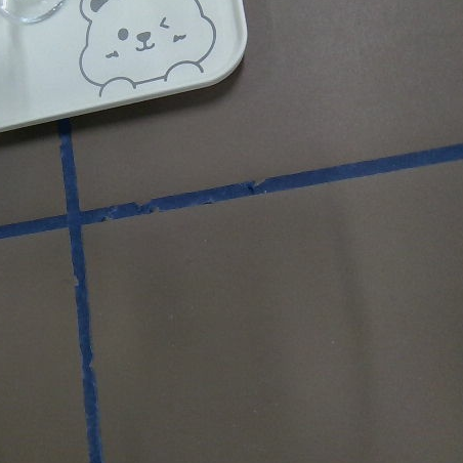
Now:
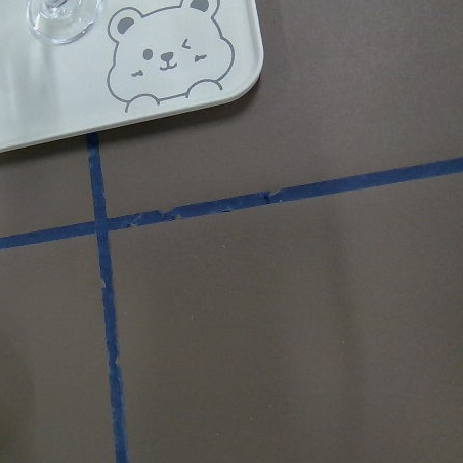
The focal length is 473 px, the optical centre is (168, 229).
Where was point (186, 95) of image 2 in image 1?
[165, 78]
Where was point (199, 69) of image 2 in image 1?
[178, 50]
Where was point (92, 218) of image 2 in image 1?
[64, 211]
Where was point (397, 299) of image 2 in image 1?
[390, 296]
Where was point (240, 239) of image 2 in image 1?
[222, 232]
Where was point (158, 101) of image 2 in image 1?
[134, 85]
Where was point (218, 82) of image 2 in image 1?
[199, 64]
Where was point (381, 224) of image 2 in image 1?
[373, 216]
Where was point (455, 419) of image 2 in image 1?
[451, 424]
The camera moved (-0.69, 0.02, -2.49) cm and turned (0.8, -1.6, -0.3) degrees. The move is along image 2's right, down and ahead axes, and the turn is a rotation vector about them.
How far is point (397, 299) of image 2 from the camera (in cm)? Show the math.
Match in image 1: (390, 296)
Lens distortion: small
With the camera's turn undone = (390, 296) rotated by (-0.8, 1.6, 0.3) degrees = (406, 305)
Parallax in x = 406 - 397 = 9 px, too small to triangulate
Depth ≈ 31.5 cm
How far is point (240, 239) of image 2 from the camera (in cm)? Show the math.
Match in image 1: (222, 232)
Lens distortion: small
With the camera's turn undone = (222, 232) rotated by (-0.8, 1.6, 0.3) degrees = (235, 239)
Parallax in x = 235 - 240 = -5 px, too small to triangulate
Depth ≈ 34.6 cm
